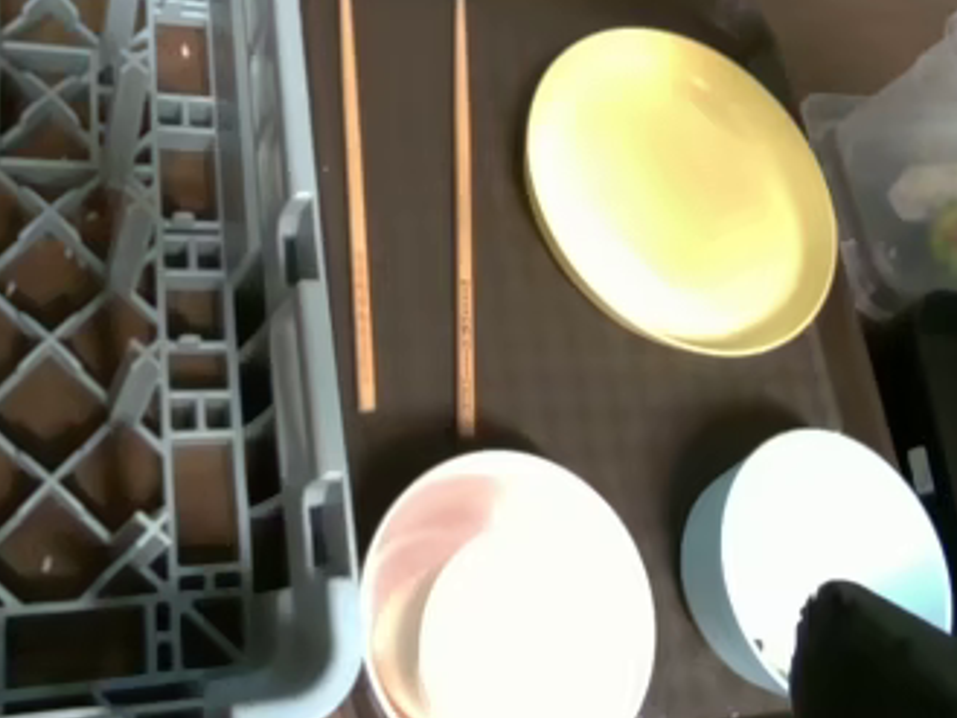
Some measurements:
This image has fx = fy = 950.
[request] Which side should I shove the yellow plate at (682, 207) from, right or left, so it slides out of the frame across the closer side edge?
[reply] left
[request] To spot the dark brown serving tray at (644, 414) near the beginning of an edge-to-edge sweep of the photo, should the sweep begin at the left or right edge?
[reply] right
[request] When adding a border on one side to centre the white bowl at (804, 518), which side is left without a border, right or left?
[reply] left
